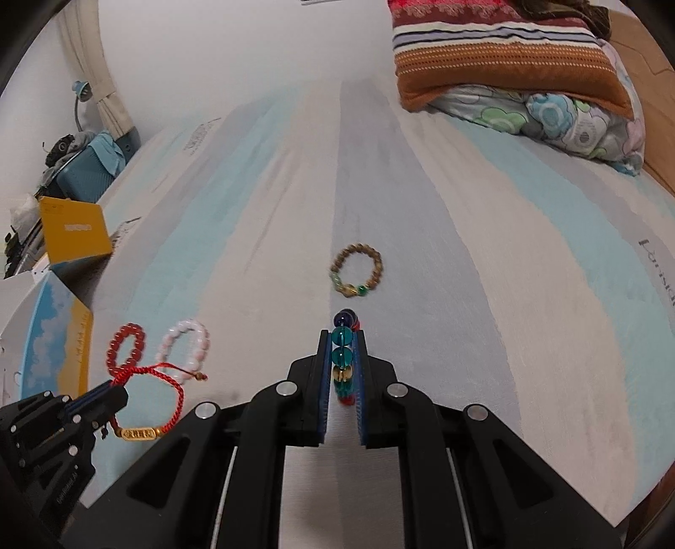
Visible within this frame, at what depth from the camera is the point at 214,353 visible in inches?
8.69

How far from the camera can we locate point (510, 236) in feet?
0.874

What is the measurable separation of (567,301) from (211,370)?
364mm

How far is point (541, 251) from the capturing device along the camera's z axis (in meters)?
0.244

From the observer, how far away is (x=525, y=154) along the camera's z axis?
1.369 feet

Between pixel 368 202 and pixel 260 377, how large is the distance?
257 millimetres

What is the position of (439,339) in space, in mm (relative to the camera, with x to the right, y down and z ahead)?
(80, 54, 204)

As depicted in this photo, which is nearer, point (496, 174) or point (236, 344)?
point (236, 344)

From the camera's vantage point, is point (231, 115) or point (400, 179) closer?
point (400, 179)

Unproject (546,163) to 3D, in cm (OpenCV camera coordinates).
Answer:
(42.2, -23.4, 38.5)

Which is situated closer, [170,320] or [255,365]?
[255,365]

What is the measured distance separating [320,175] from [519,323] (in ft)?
1.202

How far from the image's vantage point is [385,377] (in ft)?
0.273

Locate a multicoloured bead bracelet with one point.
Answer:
(342, 358)

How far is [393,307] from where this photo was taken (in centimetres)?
23.0

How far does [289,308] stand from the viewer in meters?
0.244

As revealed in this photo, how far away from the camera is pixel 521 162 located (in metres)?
0.394

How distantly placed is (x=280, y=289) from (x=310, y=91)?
2.900 ft
